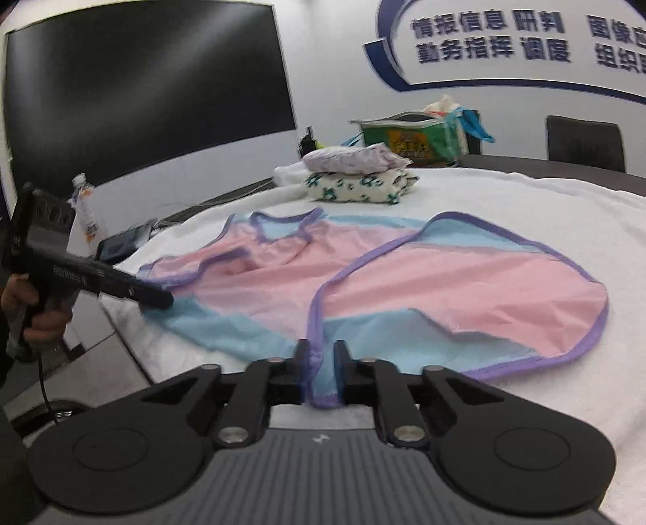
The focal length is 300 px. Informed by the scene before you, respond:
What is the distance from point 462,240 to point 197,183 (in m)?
2.202

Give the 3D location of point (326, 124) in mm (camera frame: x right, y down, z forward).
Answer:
(30, -1597, 2932)

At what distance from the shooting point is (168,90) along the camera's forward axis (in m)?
1.703

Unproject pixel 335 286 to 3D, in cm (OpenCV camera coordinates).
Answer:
(1.0, 1.0, 25.2)

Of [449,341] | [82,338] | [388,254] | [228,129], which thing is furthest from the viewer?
[228,129]

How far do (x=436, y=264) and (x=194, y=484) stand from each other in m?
0.251

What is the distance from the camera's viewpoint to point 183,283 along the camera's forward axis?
312mm

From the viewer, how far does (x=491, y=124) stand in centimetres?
199.2

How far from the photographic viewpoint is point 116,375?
140.3 centimetres

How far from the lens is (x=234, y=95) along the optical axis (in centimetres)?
210.9

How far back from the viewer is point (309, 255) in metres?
0.325

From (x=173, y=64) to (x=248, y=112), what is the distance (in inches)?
31.67

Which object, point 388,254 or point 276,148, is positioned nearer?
point 388,254

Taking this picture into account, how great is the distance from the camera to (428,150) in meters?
0.723

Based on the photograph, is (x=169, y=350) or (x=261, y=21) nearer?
(x=169, y=350)

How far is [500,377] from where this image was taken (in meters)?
0.125

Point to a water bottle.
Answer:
[85,210]

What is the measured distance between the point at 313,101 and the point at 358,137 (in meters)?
2.316
